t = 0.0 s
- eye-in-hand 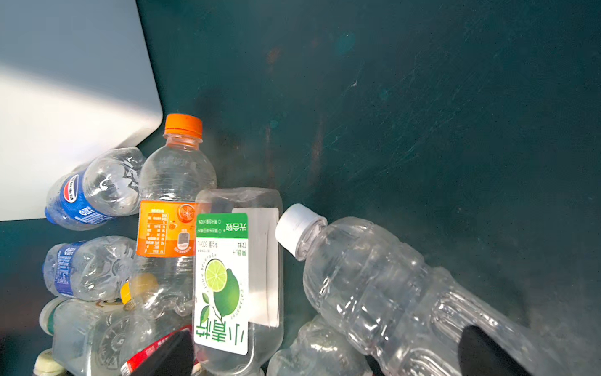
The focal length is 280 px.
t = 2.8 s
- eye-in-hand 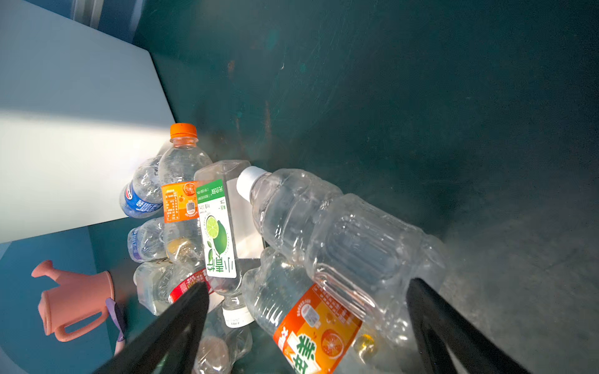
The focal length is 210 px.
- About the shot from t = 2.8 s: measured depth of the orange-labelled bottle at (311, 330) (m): 0.135
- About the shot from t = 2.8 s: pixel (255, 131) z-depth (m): 0.238
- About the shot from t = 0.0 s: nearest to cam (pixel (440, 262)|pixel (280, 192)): pixel (440, 262)
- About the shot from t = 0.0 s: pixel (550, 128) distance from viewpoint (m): 0.157
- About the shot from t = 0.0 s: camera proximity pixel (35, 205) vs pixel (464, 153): pixel (464, 153)
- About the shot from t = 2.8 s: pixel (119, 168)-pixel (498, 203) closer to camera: pixel (498, 203)
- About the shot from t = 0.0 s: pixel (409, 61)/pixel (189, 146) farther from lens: pixel (189, 146)
